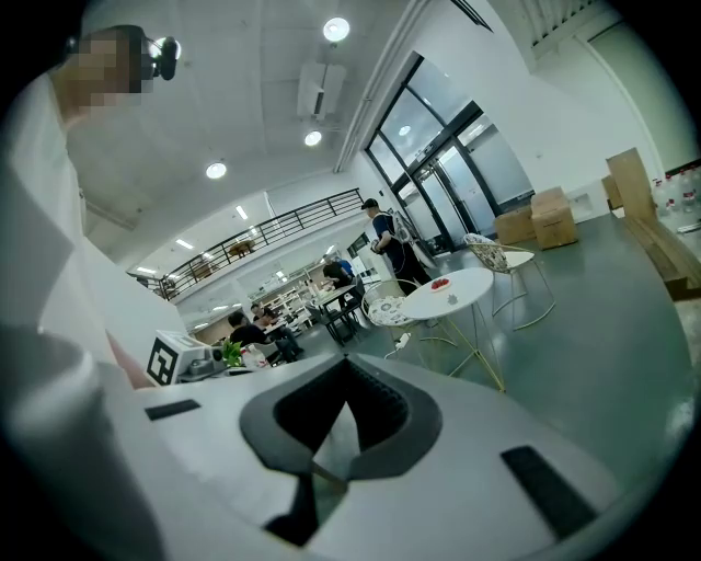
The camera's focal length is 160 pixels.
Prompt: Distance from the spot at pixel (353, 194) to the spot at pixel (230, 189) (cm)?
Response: 426.4cm.

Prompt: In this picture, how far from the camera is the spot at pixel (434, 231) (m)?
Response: 4.604m.

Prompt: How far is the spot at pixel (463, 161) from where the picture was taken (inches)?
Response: 111.9in.

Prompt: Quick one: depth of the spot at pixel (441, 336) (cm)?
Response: 142.0cm.

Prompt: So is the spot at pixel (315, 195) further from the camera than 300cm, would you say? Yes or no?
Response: Yes.

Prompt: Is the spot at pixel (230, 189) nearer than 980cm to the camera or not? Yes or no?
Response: Yes.

